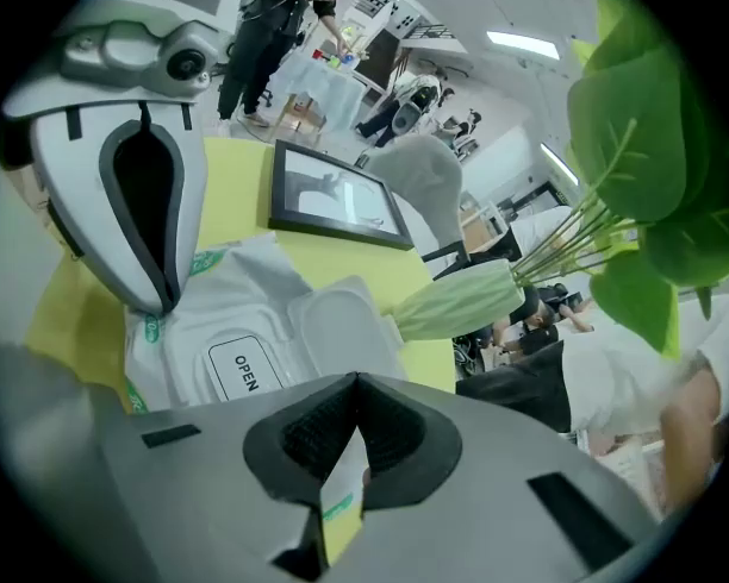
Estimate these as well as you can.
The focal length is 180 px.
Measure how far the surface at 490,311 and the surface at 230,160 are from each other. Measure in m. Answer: Close to 0.308m.
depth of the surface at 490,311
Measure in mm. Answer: The depth is 118mm.
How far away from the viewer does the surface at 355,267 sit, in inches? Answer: It's 7.9in away.
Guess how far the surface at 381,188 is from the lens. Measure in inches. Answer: Roughly 11.9in.
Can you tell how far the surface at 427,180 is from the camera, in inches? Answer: Roughly 25.2in.
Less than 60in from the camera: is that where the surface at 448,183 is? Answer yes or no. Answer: Yes.
